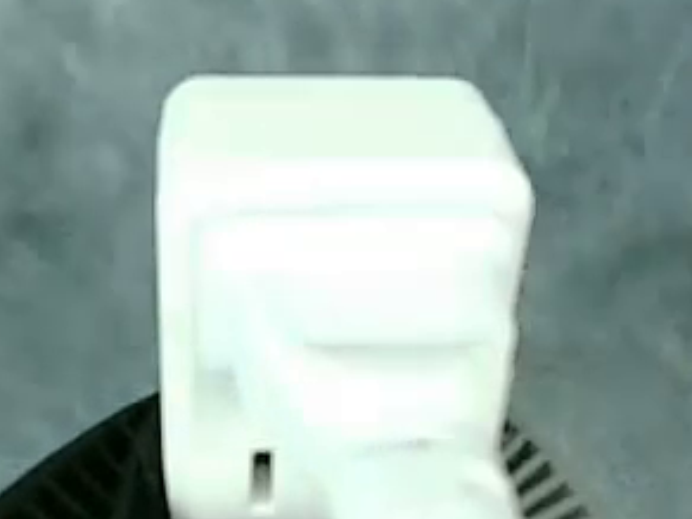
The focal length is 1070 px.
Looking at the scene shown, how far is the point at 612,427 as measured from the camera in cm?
18.9

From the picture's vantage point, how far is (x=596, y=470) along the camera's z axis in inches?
7.57

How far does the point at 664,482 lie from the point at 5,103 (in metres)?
0.13

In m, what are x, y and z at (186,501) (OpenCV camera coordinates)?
(-0.017, 0.025, 0.111)

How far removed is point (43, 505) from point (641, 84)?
0.11 meters

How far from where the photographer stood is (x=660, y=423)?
0.19 m

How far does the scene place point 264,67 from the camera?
163 millimetres

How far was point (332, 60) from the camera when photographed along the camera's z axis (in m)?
0.16

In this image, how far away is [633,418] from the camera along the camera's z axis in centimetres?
18.8

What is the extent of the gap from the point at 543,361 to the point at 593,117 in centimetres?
4.3

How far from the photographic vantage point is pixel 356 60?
0.534 ft

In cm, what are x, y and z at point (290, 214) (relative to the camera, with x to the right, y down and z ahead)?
(-0.5, -0.4, 9.6)

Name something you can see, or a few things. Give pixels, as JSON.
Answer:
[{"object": "white outlet socket", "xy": [337, 271]}]

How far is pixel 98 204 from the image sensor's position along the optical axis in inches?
6.74

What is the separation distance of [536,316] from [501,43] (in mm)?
46
